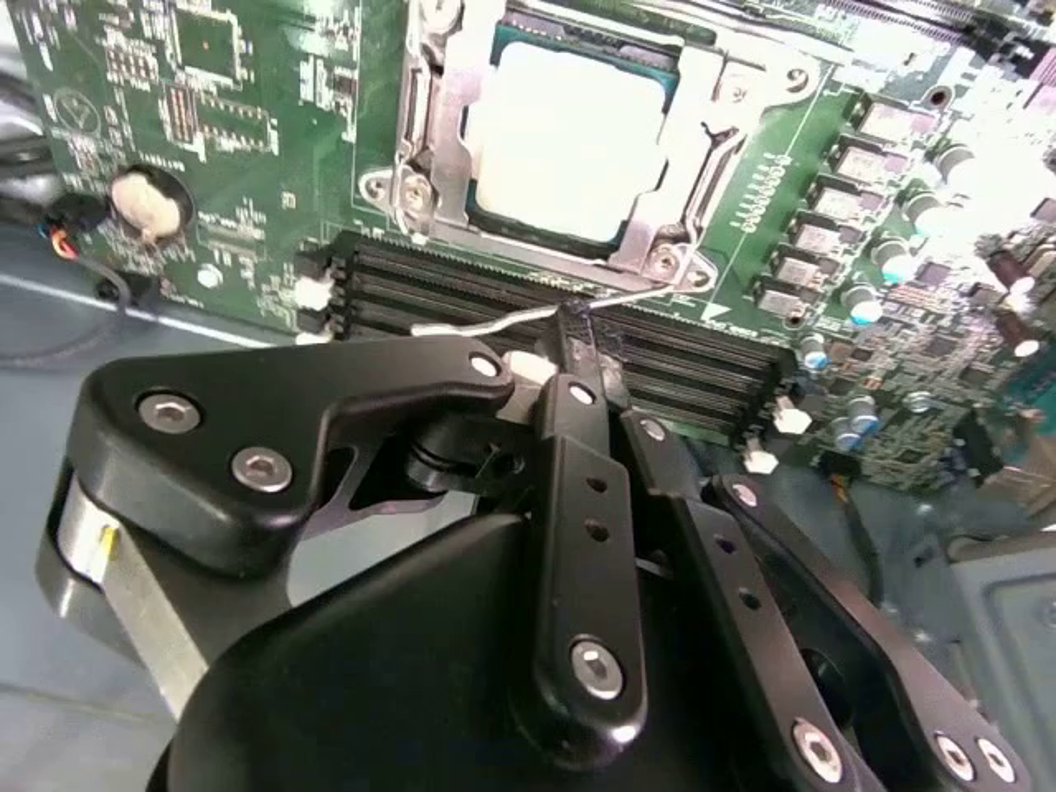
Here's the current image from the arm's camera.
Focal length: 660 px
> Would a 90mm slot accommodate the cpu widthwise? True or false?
True
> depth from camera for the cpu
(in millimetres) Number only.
157
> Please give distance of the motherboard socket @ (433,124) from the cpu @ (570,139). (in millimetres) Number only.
34
